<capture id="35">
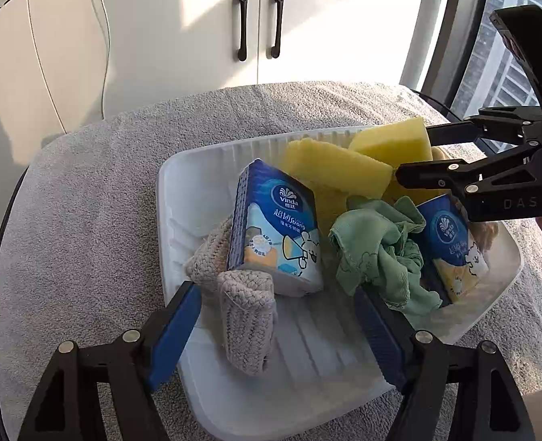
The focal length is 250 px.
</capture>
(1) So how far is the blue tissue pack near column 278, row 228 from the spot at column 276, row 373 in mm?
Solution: It's about 82 millimetres.
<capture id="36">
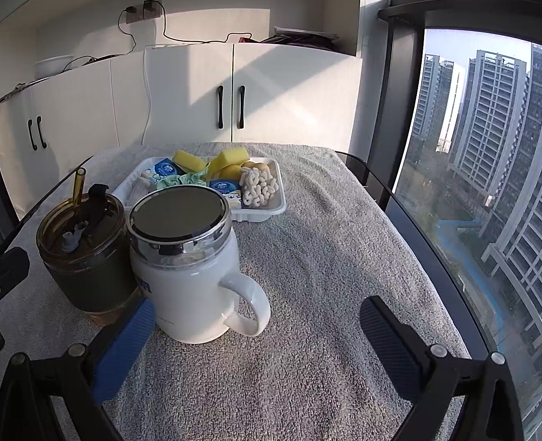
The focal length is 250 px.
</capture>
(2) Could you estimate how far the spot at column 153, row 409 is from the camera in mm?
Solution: Somewhere near 141 millimetres.
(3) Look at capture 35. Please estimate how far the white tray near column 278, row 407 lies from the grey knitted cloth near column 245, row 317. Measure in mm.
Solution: roughly 56 millimetres
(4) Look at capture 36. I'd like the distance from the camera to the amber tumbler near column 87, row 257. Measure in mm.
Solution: Around 142 millimetres.
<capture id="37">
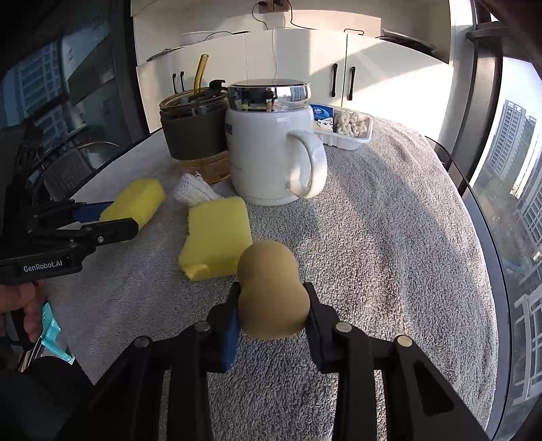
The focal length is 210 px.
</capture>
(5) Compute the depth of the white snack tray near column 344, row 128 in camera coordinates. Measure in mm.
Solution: Depth: 304 millimetres.
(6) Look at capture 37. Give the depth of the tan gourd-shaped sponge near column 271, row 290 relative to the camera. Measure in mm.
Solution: About 91 millimetres from the camera.
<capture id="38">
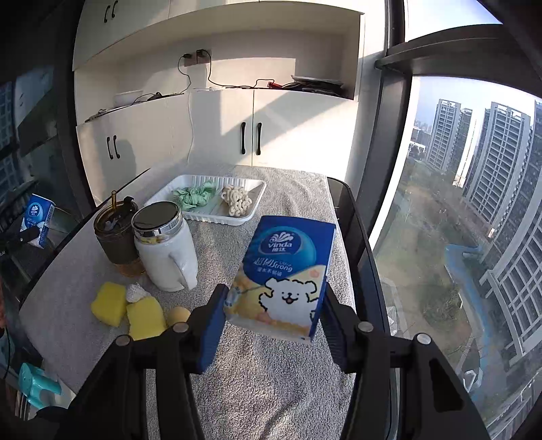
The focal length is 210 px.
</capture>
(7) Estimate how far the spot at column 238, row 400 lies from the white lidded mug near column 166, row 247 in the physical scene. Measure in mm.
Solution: It's about 213 millimetres.
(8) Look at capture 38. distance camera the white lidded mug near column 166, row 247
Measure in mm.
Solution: I'd say 248 millimetres.
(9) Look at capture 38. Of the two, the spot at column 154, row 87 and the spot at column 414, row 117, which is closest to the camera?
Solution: The spot at column 414, row 117 is closer.
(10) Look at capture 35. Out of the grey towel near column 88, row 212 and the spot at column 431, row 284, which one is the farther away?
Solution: It would be the grey towel near column 88, row 212.
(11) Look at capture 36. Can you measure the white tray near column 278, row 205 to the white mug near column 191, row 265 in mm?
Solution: Around 220 millimetres.
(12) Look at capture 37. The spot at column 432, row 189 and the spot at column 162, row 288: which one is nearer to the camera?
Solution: It looks like the spot at column 162, row 288 is nearer.
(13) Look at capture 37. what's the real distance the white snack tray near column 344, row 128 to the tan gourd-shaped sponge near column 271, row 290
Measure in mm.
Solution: About 323 millimetres, straight-line.
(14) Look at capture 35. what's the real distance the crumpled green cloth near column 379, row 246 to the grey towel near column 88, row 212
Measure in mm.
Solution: Somewhere around 230 millimetres.
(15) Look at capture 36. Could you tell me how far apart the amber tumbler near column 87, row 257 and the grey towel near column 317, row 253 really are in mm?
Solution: 259 millimetres or so.
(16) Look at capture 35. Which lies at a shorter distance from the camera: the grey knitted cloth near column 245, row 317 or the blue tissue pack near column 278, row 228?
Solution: The grey knitted cloth is the nearer one.
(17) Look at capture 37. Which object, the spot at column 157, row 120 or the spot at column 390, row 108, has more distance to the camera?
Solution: The spot at column 157, row 120 is more distant.
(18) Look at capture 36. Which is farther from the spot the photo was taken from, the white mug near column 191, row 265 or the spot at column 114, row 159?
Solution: The spot at column 114, row 159, it's more distant.
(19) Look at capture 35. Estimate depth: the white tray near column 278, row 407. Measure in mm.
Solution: Roughly 105 millimetres.
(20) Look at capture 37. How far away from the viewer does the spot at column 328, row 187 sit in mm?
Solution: That's 237 millimetres.
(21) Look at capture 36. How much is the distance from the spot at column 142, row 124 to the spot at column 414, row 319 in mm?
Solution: I'd say 822 millimetres.
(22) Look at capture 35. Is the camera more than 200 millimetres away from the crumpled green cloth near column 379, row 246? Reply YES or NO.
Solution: NO
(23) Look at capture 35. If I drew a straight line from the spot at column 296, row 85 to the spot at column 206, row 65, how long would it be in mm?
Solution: About 161 millimetres.
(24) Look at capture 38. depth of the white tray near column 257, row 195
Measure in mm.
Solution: Roughly 501 millimetres.
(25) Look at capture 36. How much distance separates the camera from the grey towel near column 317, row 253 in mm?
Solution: Its depth is about 317 millimetres.
